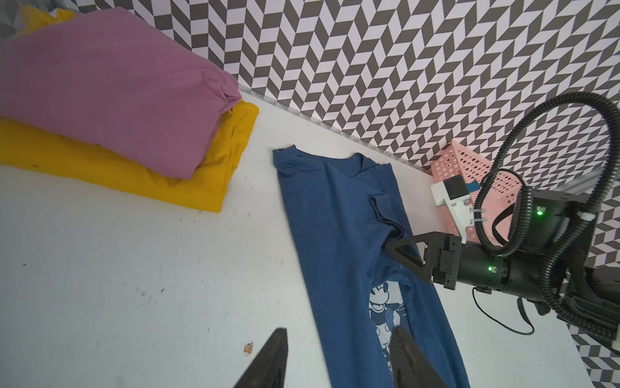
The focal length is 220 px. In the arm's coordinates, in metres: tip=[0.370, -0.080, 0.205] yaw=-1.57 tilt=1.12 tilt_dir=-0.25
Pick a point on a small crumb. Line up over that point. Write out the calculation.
Small crumb: pixel (248, 348)
Spot straight below the gripper: (243, 346)
Gap right in the picture ≈ 0.005 m
Gap up in the picture ≈ -0.002 m
Picture right, in the arm's axes = (cos(yaw), sin(yaw)) = (cos(-1.57), sin(-1.57)) = (0.001, -1.000)
Picture up, in the arm's axes = (-sin(yaw), cos(yaw)) = (1.000, 0.001)
Move = gap right × picture right + gap up × picture up = 0.005 × (0.001, -1.000) + (-0.002) × (1.000, 0.001) = (-0.002, -0.005) m
Goal = tip + move = (0.370, -0.080) + (-0.002, -0.005) = (0.368, -0.085) m
Distance to move = √((-0.002)² + (-0.005)²) = 0.005 m
Lined up before moving (within 0.02 m)? 0.005 < 0.02, so yes
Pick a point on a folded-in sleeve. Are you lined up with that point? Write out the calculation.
Folded-in sleeve: pixel (386, 215)
Spot straight below the gripper: (243, 346)
Gap right in the picture ≈ 0.226 m
Gap up in the picture ≈ 0.206 m
Picture right, in the arm's axes = (cos(yaw), sin(yaw)) = (cos(-1.57), sin(-1.57)) = (0.001, -1.000)
Picture up, in the arm's axes = (-sin(yaw), cos(yaw)) = (1.000, 0.001)
Move = gap right × picture right + gap up × picture up = 0.226 × (0.001, -1.000) + 0.206 × (1.000, 0.001) = (0.206, -0.226) m
Goal = tip + move = (0.370, -0.080) + (0.206, -0.226) = (0.576, -0.306) m
Distance to move = √(0.206² + (-0.226)²) = 0.306 m
Lined up (within 0.02 m)? 0.306 ≥ 0.02, so no
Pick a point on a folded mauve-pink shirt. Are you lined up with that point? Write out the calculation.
Folded mauve-pink shirt: pixel (110, 87)
Spot straight below the gripper: (243, 346)
Gap right in the picture ≈ -0.191 m
Gap up in the picture ≈ 0.213 m
Picture right, in the arm's axes = (cos(yaw), sin(yaw)) = (cos(-1.57), sin(-1.57)) = (0.001, -1.000)
Picture up, in the arm's axes = (-sin(yaw), cos(yaw)) = (1.000, 0.001)
Move = gap right × picture right + gap up × picture up = -0.191 × (0.001, -1.000) + 0.213 × (1.000, 0.001) = (0.213, 0.191) m
Goal = tip + move = (0.370, -0.080) + (0.213, 0.191) = (0.583, 0.111) m
Distance to move = √(0.213² + 0.191²) = 0.286 m
Lined up (within 0.02 m)? 0.286 ≥ 0.02, so no
